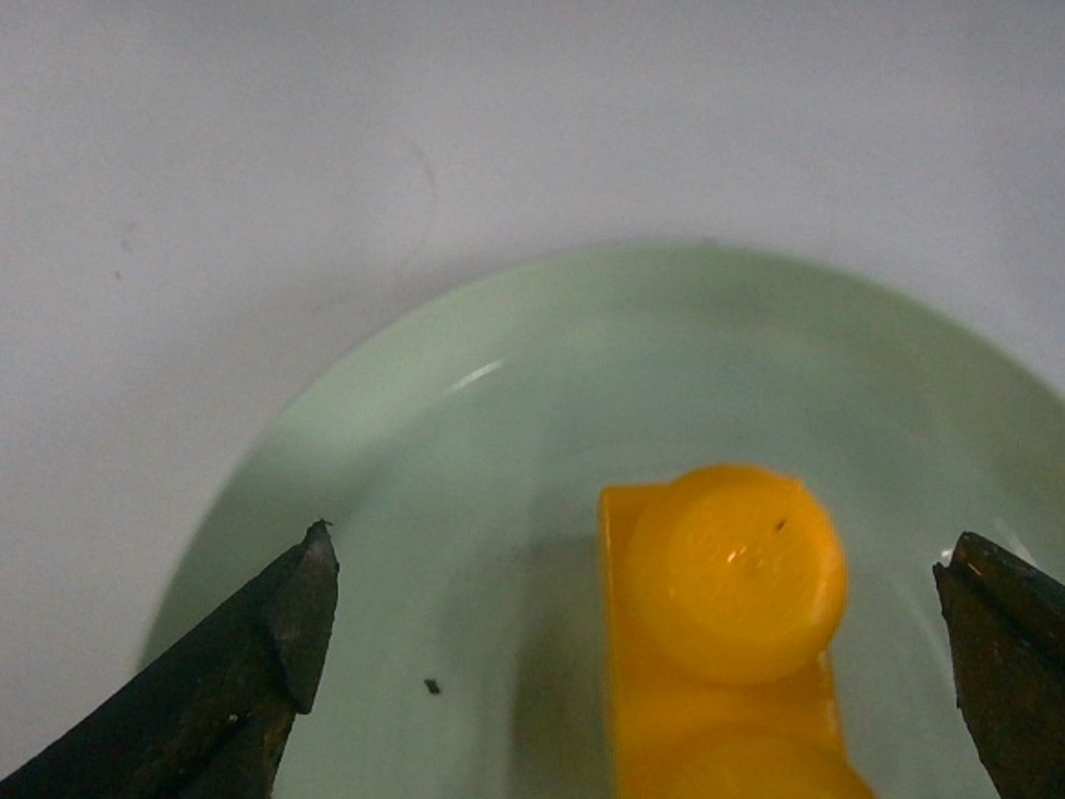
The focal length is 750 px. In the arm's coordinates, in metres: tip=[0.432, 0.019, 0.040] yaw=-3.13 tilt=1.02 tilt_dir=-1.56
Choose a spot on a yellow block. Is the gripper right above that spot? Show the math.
Yellow block: pixel (728, 647)
Where the gripper would land: (633, 572)
Error right in the picture ~ 0.010 m
Error up in the picture ~ -0.011 m
Picture right, in the arm's axes = (cos(yaw), sin(yaw)) = (cos(-3.13), sin(-3.13)) = (-1.000, -0.012)
Picture up, in the arm's axes = (-sin(yaw), cos(yaw)) = (0.012, -1.000)
Move = error right * picture right + error up * picture up = 0.010 * (-1.000, -0.012) + (-0.011) * (0.012, -1.000) = (-0.010, 0.011) m
New position = tip + move = (0.432, 0.019) + (-0.010, 0.011) = (0.422, 0.030) m
Length of the move = sqrt((-0.010)**2 + 0.011**2) = 0.015 m
Lined up (within 0.02 m)? 0.015 < 0.02, so yes
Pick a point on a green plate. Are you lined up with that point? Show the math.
Green plate: pixel (426, 482)
Where the gripper would land: (633, 572)
Error right in the picture ~ -0.036 m
Error up in the picture ~ 0.027 m
Picture right, in the arm's axes = (cos(yaw), sin(yaw)) = (cos(-3.13), sin(-3.13)) = (-1.000, -0.012)
Picture up, in the arm's axes = (-sin(yaw), cos(yaw)) = (0.012, -1.000)
Move = error right * picture right + error up * picture up = -0.036 * (-1.000, -0.012) + 0.027 * (0.012, -1.000) = (0.036, -0.027) m
New position = tip + move = (0.432, 0.019) + (0.036, -0.027) = (0.468, -0.008) m
Length of the move = sqrt(0.036**2 + (-0.027)**2) = 0.045 m
Lined up (within 0.02 m)? 0.045 >= 0.02, so no
